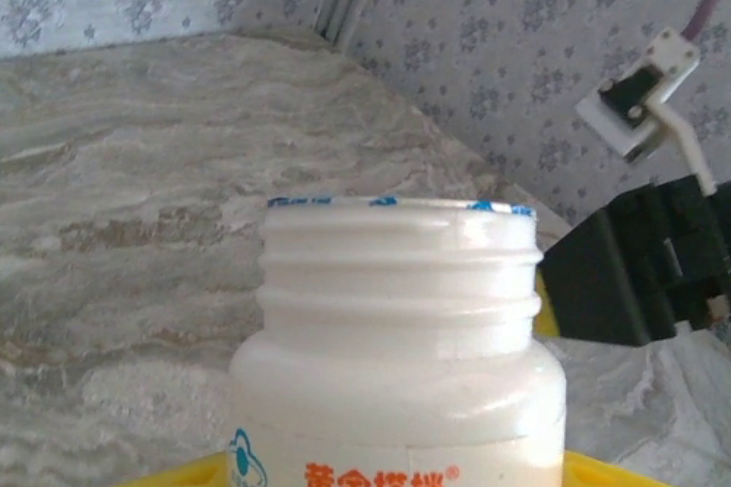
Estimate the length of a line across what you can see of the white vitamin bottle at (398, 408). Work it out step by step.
Real span ≈ 4.1 cm
Edges: (231, 408), (565, 408)
Span in the image = 565 − 231 = 334 px
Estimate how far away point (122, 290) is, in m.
0.372
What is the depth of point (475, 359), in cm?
6.6
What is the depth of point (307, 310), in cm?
6.5
